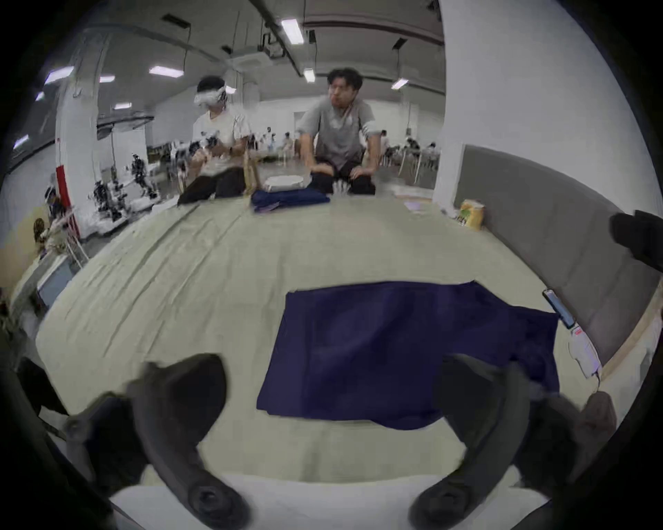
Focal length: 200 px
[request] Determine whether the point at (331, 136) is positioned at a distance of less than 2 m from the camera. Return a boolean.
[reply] True
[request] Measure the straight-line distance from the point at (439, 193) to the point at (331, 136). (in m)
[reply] About 0.91 m.
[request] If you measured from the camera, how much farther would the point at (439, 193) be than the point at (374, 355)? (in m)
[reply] 1.06 m behind.
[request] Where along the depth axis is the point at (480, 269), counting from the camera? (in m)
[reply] About 0.45 m from the camera.
